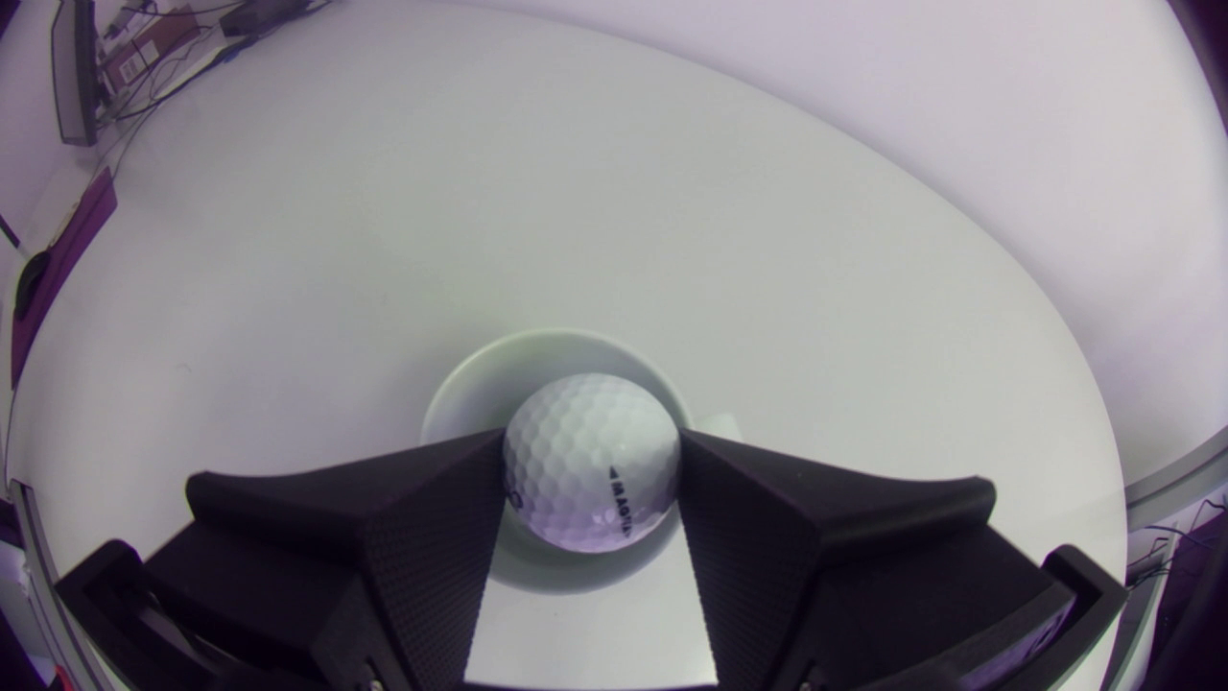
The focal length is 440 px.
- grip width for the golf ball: 5.0 centimetres.
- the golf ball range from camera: 11.2 centimetres.
